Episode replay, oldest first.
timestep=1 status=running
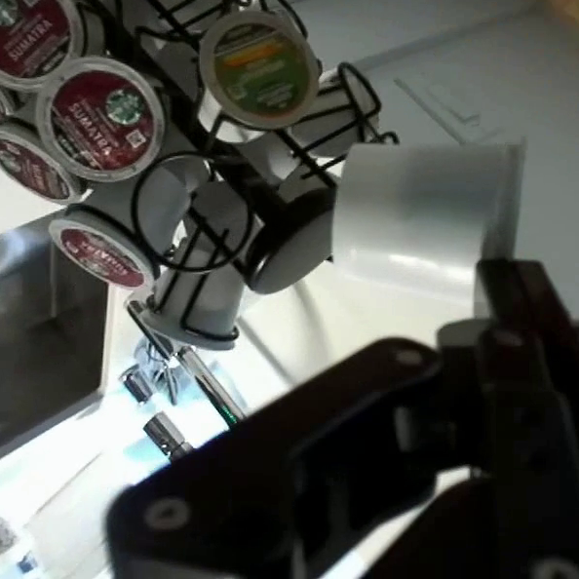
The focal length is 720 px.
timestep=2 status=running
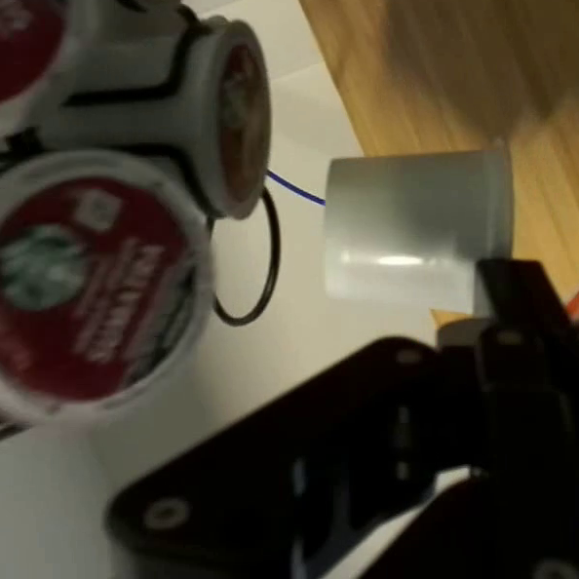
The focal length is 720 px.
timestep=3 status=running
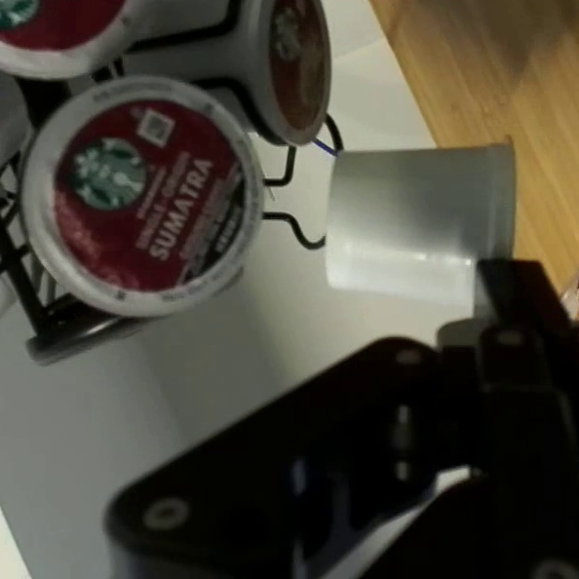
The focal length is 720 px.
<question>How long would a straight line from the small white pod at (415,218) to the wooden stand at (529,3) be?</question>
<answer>~126 mm</answer>
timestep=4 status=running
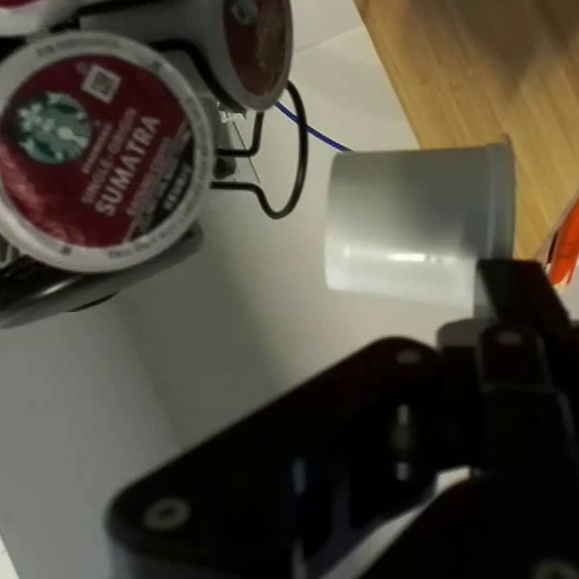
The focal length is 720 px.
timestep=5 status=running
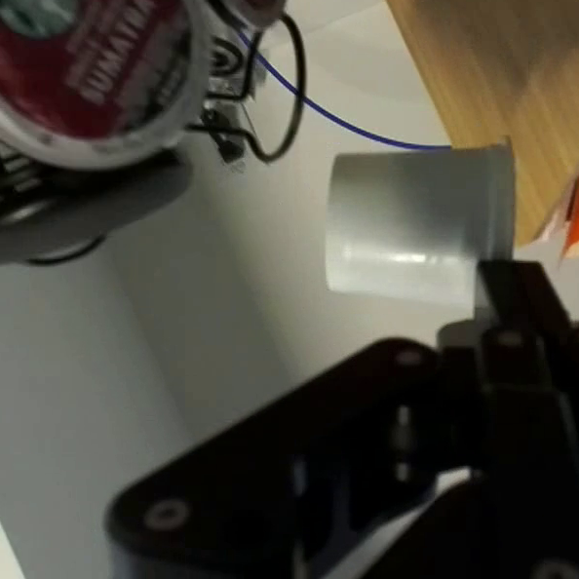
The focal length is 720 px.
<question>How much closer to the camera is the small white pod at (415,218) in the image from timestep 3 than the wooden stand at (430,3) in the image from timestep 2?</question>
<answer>80 mm</answer>
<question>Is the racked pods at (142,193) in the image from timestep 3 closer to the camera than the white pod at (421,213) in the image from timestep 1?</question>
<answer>Yes</answer>
